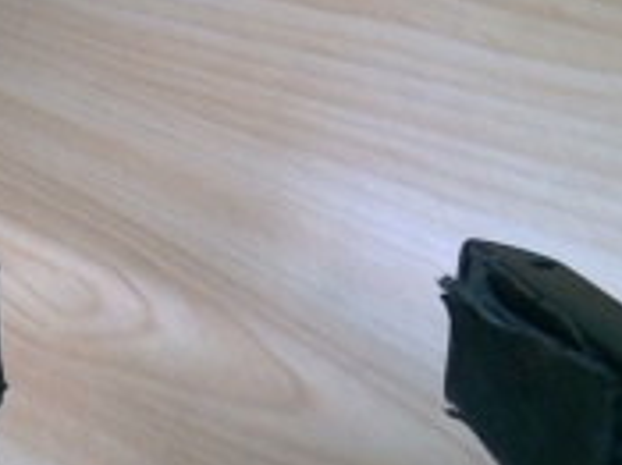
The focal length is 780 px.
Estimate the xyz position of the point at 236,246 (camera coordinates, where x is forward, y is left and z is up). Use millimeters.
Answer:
(176, 17, -3)

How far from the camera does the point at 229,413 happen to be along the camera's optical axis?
6.18 inches

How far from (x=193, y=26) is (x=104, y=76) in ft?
0.09

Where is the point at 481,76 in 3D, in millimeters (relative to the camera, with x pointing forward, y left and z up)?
(197, -39, 38)

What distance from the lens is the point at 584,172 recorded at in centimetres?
18.3

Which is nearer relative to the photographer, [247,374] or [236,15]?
[247,374]

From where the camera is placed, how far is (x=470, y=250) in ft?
0.34

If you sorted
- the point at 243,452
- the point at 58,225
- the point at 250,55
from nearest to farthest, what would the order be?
the point at 243,452
the point at 58,225
the point at 250,55

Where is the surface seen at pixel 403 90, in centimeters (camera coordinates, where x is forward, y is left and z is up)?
(19.6, -2.1, 3.5)

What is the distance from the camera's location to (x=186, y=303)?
16.9 centimetres

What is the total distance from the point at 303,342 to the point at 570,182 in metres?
0.07

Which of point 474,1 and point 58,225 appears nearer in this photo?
point 58,225

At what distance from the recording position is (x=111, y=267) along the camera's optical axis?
0.17 metres

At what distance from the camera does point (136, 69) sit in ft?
0.67

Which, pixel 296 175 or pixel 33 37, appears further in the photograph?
pixel 33 37

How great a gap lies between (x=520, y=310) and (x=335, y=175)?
9.6 centimetres

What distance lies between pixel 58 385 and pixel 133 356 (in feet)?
0.06

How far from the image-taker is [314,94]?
0.644 ft

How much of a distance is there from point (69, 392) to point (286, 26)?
0.11 meters

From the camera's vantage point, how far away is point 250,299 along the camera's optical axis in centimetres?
16.9

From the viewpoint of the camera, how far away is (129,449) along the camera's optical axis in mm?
153

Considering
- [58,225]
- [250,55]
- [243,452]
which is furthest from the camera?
[250,55]
